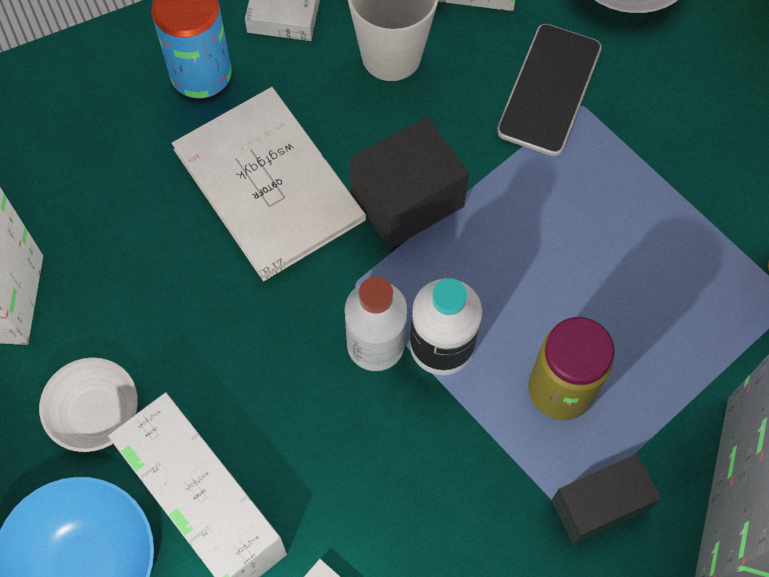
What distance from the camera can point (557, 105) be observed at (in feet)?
4.169

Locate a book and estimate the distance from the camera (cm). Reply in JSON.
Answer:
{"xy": [268, 183], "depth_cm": 122.6}

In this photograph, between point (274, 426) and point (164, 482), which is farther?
point (274, 426)

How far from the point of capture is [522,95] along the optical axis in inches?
50.18

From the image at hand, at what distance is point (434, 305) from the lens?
106.3 centimetres

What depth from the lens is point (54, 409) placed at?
1.134 m

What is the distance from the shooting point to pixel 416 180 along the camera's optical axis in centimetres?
116.1

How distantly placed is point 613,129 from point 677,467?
1.193ft

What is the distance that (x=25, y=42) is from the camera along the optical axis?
2156 mm

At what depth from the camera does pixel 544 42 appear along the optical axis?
1300 mm

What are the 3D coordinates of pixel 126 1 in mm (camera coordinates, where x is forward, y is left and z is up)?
(2191, 467, 521)

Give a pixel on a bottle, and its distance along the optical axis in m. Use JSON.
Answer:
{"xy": [444, 326], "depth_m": 1.072}

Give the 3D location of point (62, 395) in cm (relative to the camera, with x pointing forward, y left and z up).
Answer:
(114.1, 30.5, -10.1)

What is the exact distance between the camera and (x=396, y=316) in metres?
1.077

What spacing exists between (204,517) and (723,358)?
521mm

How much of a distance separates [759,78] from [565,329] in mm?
430

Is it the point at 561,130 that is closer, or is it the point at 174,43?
the point at 174,43

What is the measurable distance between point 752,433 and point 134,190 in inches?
25.51

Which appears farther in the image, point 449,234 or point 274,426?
point 449,234
